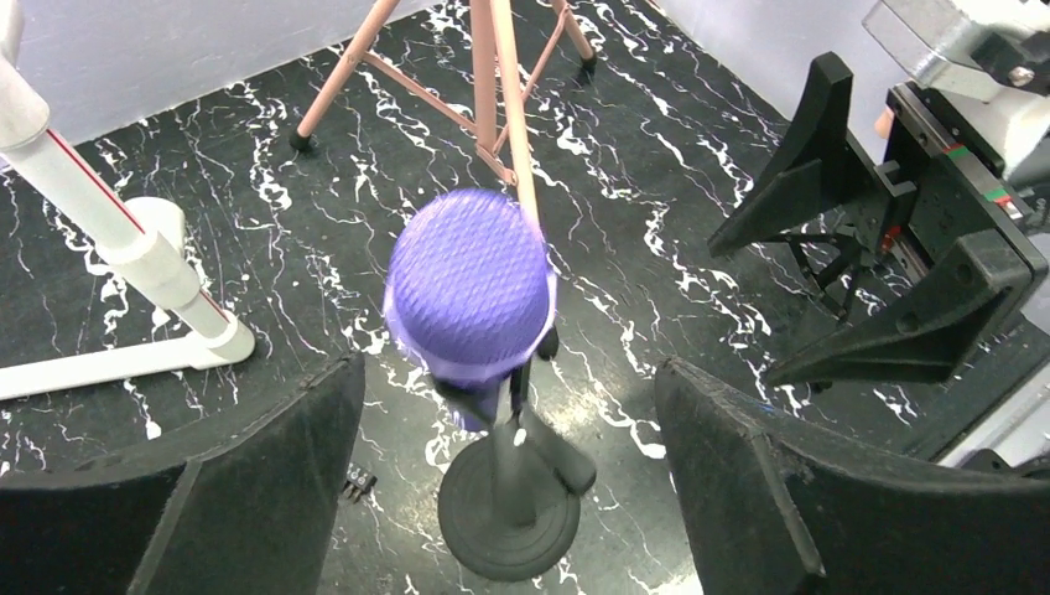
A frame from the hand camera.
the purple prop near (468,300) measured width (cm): 5
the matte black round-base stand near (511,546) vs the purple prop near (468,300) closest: purple prop
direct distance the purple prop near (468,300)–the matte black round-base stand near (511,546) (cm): 33
